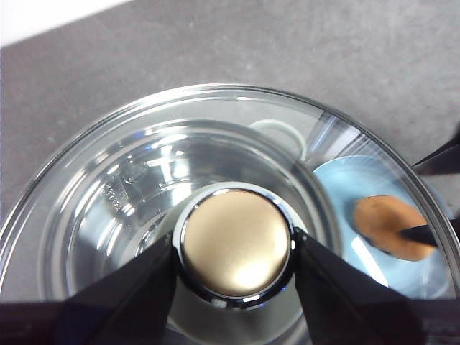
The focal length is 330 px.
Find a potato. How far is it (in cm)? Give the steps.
Position in the image: (388, 224)
Endpoints: (383, 250), (406, 204)
Span in the image = √((406 - 383)² + (250 - 204)²) = 51 px
True span ≈ 6.1 cm
Depth = focal length × true span / span in the image = 330 × 6.1 / 51 = 39.5 cm
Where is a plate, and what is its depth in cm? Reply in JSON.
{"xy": [338, 180], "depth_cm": 45.9}
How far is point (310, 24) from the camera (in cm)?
64.8
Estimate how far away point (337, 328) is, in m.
0.086
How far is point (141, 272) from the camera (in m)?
0.093
